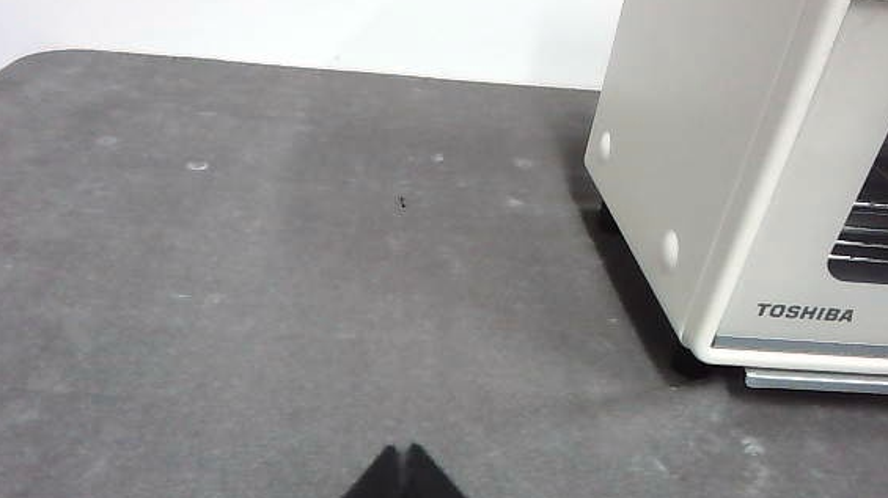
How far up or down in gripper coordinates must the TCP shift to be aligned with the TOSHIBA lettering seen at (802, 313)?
Move 41 mm down.
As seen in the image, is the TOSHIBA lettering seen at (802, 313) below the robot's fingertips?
No.
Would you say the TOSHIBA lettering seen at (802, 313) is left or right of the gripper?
Right, no doubt.
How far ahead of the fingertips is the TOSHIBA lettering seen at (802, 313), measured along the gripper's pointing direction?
Looks like 171 mm.
